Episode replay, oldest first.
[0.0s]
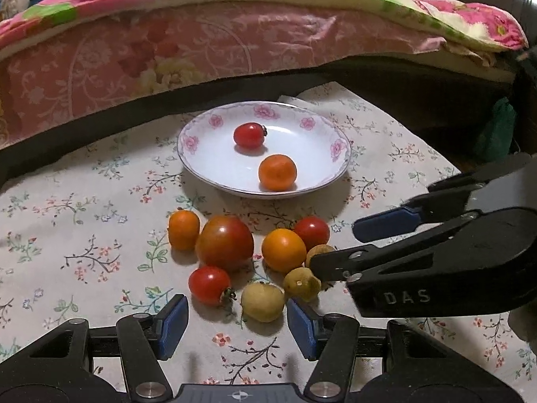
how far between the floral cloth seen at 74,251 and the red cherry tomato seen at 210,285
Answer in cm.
About 13.7 cm apart.
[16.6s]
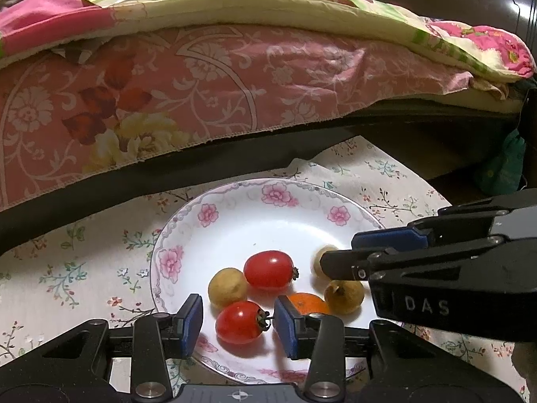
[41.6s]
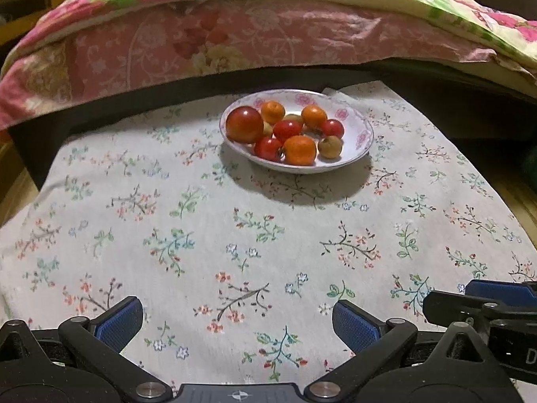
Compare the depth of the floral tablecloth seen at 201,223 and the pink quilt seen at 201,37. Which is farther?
I'd go with the pink quilt.
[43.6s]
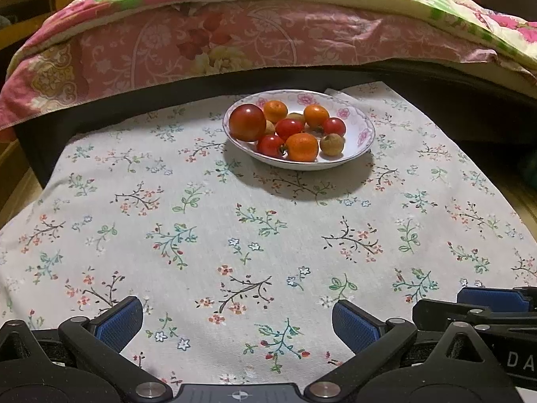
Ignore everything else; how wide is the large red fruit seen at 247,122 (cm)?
Somewhere near 4.1 cm.
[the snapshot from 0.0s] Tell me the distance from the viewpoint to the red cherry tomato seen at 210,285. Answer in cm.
19.5 cm, roughly.
